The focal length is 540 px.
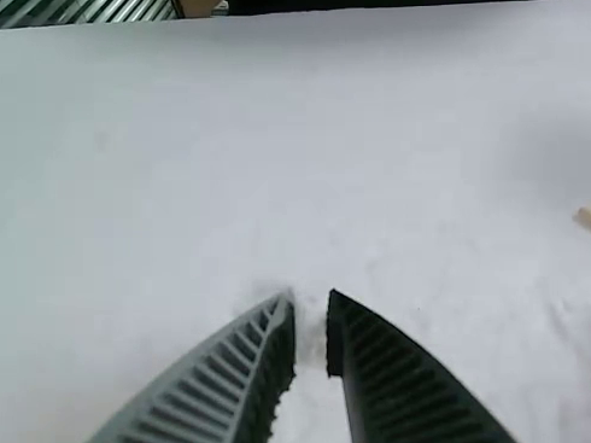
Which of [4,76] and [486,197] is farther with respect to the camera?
[4,76]

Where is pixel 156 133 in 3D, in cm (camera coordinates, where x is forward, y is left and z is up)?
(35.8, 9.0, 5.7)

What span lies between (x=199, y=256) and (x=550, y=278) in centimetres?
16.4

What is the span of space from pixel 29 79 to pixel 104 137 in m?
0.13

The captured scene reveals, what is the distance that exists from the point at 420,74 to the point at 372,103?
0.04 m

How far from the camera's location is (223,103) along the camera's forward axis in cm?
37.1

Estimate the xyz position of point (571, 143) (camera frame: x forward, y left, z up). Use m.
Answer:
(0.286, -0.149, 0.042)

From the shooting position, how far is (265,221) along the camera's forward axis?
28.4 centimetres

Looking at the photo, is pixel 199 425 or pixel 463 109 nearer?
pixel 199 425

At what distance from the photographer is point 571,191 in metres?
0.26

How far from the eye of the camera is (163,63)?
1.397ft

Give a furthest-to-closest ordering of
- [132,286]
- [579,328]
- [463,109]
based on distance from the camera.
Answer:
[463,109], [132,286], [579,328]

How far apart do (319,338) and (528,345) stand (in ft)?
0.27

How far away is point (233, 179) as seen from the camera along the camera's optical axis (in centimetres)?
31.2

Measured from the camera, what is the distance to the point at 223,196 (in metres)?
0.30

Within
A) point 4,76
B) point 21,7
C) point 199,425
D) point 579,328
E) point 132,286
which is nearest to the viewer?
point 199,425

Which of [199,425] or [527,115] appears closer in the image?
[199,425]

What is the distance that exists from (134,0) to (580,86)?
0.86 meters

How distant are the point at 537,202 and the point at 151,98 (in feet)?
0.87

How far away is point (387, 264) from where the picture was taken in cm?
25.0

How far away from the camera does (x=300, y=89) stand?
36.8 centimetres

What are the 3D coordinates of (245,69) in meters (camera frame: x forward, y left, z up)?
(0.400, 0.037, 0.112)

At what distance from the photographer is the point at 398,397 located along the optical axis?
9.6 centimetres
